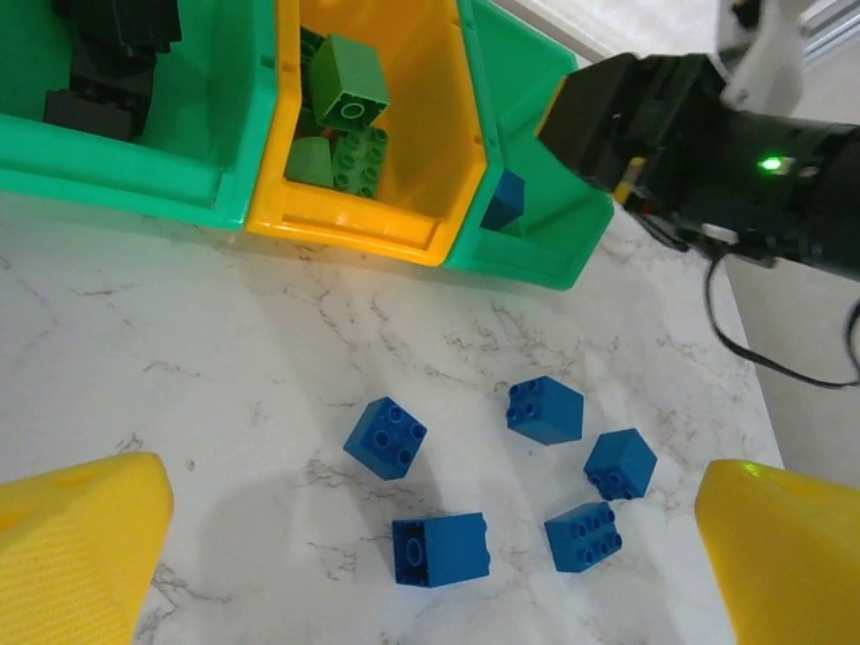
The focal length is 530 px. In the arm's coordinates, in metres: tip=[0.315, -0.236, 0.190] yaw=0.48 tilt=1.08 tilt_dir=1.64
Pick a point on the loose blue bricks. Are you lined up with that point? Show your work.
Loose blue bricks: at (544, 409)
Spot straight below the gripper: (187, 521)
Error right in the image ≈ 0.192 m
Error up in the image ≈ 0.075 m
Image right, in the arm's axes = (cos(yaw), sin(yaw)) = (cos(0.48), sin(0.48)) = (0.887, 0.462)
Image up, in the arm's axes = (-sin(yaw), cos(yaw)) = (-0.462, 0.887)
Move = error right × image right + error up × image up = 0.192 × (0.887, 0.462) + 0.075 × (-0.462, 0.887) = (0.136, 0.155) m
New position = tip + move = (0.315, -0.236) + (0.136, 0.155) = (0.451, -0.081) m
Length of the move = √(0.136² + 0.155²) = 0.206 m
Lined up (within 0.02 m)? 0.206 ≥ 0.02, so no
